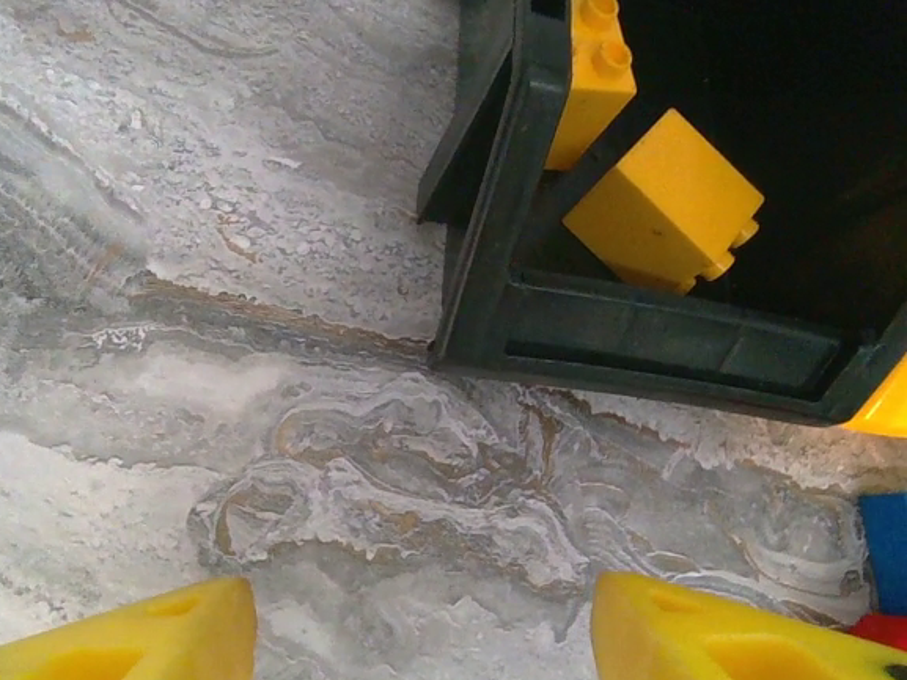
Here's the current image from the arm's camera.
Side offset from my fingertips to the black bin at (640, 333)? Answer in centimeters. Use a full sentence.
The side offset from the fingertips to the black bin at (640, 333) works out to 5.3 cm right.
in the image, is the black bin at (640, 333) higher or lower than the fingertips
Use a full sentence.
In the image, the black bin at (640, 333) appears higher than the fingertips.
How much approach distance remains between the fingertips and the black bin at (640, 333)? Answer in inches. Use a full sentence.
The approach-axis offset between the TCP and the black bin at (640, 333) is 2.7 in.
